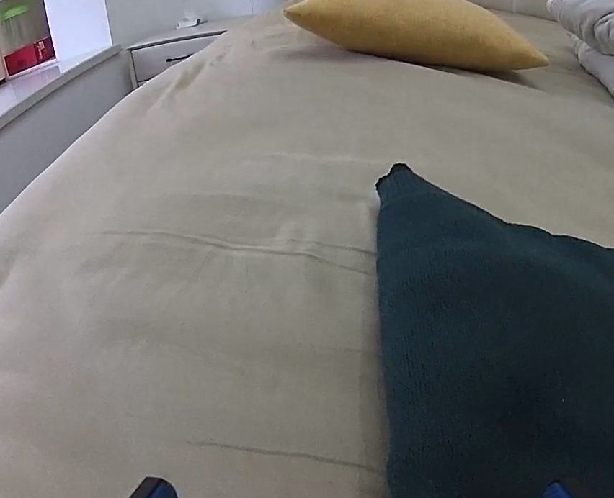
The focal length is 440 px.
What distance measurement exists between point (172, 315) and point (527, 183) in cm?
28.7

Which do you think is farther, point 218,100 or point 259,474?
point 218,100

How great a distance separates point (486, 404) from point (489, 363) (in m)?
0.02

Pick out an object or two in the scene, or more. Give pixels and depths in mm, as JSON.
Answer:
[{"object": "beige bed", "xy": [156, 299], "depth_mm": 240}, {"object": "dark green knitted garment", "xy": [559, 400], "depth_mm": 136}, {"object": "yellow pillow", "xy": [415, 26], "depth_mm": 594}]

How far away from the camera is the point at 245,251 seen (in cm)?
26.7

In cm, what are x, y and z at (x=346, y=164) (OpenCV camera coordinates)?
(3.1, -6.9, 35.1)

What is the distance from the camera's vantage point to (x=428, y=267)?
7.48 inches

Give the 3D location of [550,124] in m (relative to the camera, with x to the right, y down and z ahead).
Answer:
(0.275, -0.161, 0.449)

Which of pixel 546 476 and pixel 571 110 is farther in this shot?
pixel 571 110

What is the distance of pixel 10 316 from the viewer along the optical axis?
0.805 ft

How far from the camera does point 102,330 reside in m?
0.22

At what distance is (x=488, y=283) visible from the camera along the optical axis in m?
0.18

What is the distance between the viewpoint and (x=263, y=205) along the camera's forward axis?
1.011 feet

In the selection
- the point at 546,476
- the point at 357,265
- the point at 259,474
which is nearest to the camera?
the point at 546,476

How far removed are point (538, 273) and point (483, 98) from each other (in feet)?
1.31

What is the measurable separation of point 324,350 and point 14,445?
6.55 inches

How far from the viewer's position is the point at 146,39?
163.7cm

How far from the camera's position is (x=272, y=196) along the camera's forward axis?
0.32m
